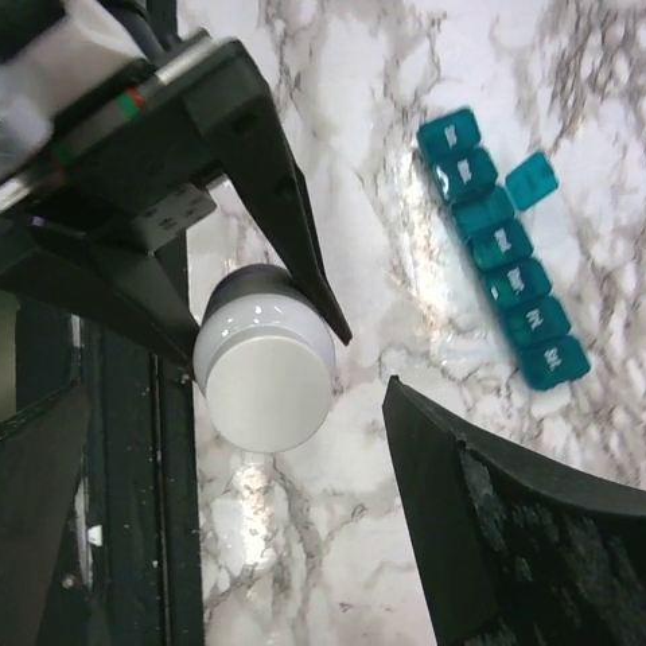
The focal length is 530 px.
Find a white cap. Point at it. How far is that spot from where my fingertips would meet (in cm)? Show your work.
Where the fingertips would meet: pixel (235, 395), depth ≈ 14.9 cm
White cap: pixel (263, 355), depth ≈ 15.6 cm
Forward = object depth − fingertip depth = 15.6 − 14.9 = 0.7 cm
Right of the fingertips ≈ 0.8 cm
Down from the fingertips ≈ -1.1 cm
Straight-line distance = √(forward² + right² + down²) = √(0.7² + 0.8² + (-1.1)²) = 1.5 cm
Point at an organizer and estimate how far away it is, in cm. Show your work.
Position in the image: (485, 205)
Opposite edges: (461, 108), (585, 373)
Size in pixels = √((585 − 461)² + (373 − 108)²) = 293 px
True size ≈ 19.9 cm
Distance = focal length × true size / size in pixels = 530 × 19.9 / 293 = 36.0 cm
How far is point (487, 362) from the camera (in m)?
0.377
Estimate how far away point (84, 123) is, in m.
0.144
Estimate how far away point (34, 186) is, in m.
0.151
